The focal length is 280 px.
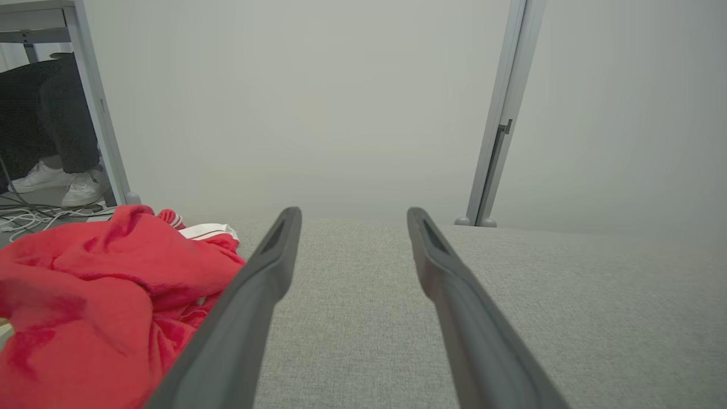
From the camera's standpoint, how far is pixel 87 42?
633 mm

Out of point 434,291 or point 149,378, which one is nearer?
point 434,291

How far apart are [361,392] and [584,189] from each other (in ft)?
2.505

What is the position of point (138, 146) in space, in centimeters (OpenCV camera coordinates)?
(-60.9, -13.8, 73.7)

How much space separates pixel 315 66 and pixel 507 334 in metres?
0.667

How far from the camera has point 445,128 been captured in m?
0.657

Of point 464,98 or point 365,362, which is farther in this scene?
point 464,98

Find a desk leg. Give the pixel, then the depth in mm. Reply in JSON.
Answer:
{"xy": [99, 108], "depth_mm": 706}

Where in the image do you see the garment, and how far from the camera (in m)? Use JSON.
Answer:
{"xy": [97, 300], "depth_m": 0.180}

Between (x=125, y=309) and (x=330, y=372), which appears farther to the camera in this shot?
(x=330, y=372)

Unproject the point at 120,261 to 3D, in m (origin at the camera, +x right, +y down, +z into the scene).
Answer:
(-0.193, 0.051, 0.215)

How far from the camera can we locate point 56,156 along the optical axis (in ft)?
4.171

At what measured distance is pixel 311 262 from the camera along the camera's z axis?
34.3 cm

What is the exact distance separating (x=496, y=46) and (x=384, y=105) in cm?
26.4

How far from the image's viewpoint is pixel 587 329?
25.6 cm

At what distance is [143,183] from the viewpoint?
782mm

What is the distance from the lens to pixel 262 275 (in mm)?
75

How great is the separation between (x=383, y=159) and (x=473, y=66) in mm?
286

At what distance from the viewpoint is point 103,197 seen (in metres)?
1.201
